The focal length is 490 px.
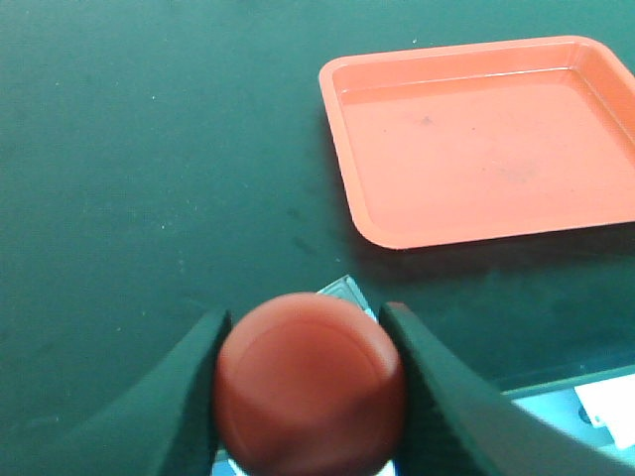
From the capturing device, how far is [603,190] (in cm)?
46.6

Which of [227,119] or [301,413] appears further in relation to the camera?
[227,119]

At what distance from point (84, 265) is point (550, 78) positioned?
53.5 centimetres

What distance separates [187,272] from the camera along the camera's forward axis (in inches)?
16.61

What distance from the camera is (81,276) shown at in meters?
0.421

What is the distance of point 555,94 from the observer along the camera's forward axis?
55.5cm

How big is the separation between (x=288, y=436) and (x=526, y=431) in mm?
43

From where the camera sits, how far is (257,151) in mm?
512

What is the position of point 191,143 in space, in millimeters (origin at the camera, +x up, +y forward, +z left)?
(79, 520, 123)

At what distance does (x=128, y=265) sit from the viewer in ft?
1.401

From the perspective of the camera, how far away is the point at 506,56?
567mm

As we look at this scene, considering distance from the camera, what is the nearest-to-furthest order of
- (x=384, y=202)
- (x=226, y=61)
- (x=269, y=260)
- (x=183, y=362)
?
1. (x=183, y=362)
2. (x=269, y=260)
3. (x=384, y=202)
4. (x=226, y=61)

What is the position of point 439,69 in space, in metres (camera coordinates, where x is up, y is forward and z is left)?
(0.170, 0.565, -0.150)

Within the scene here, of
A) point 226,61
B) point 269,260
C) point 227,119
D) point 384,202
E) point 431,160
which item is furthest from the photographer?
point 226,61

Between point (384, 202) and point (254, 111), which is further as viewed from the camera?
point (254, 111)

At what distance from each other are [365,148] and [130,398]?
44.6 centimetres

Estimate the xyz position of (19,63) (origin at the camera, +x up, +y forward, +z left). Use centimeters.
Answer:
(19.2, 61.4, 36.0)

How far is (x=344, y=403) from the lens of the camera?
0.095 meters

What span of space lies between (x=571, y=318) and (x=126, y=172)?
0.423 m

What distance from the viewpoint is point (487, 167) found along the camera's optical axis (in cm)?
48.7

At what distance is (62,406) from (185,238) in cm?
16.0

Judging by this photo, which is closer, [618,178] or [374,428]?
[374,428]

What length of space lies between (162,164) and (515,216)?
1.133 feet
